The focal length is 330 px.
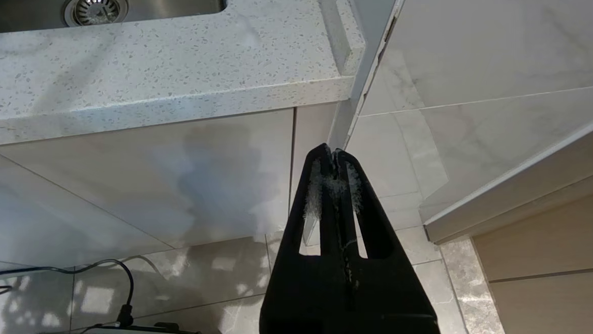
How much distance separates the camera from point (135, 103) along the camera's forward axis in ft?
0.946

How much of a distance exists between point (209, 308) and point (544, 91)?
0.908 meters

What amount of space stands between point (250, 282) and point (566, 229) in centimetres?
79.4

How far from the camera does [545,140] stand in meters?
0.486

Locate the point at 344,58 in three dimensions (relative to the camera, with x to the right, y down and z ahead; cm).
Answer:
(4.2, -9.6, 28.6)

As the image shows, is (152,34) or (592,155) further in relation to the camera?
(592,155)

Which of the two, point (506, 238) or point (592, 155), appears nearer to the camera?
point (592, 155)

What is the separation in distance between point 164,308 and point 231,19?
852 mm

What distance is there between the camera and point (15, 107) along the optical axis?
0.281 meters

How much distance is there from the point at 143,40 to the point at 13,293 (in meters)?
0.989

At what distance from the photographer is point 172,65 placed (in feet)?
0.996

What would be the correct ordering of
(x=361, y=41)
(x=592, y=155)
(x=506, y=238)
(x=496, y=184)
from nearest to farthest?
1. (x=361, y=41)
2. (x=592, y=155)
3. (x=496, y=184)
4. (x=506, y=238)

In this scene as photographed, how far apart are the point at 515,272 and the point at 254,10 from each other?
929 millimetres

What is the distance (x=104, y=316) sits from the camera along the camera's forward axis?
0.882 metres

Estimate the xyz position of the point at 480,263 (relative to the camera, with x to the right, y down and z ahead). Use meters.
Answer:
(0.591, 0.309, 1.017)

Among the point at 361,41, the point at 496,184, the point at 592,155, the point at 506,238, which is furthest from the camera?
the point at 506,238

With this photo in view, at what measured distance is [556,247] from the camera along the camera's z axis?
0.698 metres

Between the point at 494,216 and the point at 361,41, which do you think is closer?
the point at 361,41

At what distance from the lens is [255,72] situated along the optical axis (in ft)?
0.992

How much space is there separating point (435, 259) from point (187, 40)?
39.49 inches

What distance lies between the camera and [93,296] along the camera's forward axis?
901mm

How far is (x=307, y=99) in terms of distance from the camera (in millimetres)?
324

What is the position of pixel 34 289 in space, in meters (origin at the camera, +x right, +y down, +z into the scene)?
(-0.743, 0.346, 0.901)
